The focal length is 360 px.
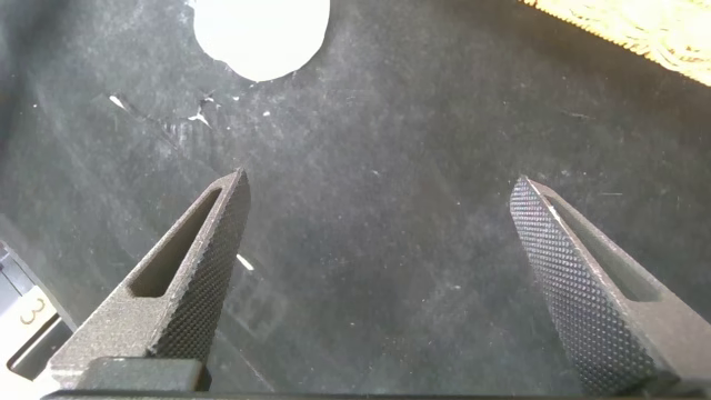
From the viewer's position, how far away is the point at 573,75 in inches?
8.46

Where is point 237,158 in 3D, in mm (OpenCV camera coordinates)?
(-98, -38, 305)

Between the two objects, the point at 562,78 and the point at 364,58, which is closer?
the point at 562,78

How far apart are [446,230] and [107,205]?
1.089ft

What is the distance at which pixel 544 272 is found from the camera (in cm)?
10.2

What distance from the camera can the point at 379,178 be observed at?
0.852ft

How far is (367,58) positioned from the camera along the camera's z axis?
0.263 metres

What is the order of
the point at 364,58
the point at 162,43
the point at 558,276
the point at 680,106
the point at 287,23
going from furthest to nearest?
the point at 162,43 → the point at 287,23 → the point at 364,58 → the point at 680,106 → the point at 558,276

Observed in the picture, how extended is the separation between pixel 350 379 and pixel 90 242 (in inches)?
11.86

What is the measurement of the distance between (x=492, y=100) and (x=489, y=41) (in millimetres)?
39

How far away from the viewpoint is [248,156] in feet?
0.987

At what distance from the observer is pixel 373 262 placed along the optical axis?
26.1cm

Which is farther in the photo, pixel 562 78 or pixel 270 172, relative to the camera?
pixel 270 172

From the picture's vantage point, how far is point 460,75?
9.42 inches

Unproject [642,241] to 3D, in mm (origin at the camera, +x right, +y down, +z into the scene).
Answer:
(164, 22, 202)

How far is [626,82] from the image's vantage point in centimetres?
20.5

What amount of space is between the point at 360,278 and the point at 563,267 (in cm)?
18.3

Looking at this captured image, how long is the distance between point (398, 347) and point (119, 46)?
0.382 meters

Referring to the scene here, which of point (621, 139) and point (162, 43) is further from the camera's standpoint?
point (162, 43)

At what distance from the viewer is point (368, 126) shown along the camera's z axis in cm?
26.3

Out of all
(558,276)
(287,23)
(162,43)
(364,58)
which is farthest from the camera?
(162,43)

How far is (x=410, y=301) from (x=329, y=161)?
118 mm

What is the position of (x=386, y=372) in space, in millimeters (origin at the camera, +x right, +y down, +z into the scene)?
(24, 121, 257)
